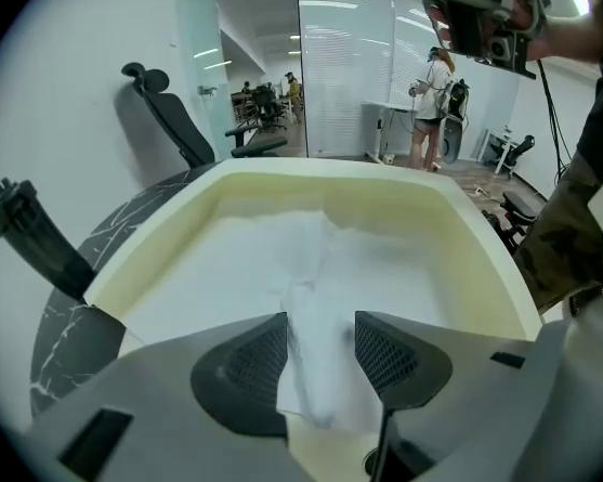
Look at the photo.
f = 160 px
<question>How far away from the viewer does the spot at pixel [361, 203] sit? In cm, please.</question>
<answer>approx. 14.7 centimeters</answer>
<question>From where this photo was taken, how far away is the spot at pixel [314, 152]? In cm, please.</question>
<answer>approx. 196.8 centimeters</answer>
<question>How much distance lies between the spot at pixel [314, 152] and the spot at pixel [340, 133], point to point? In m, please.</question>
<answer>approx. 0.409 meters</answer>
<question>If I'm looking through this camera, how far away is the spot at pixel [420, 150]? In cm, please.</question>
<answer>approx. 133.9 centimeters</answer>
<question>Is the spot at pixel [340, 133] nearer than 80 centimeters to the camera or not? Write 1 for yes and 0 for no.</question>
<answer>0</answer>
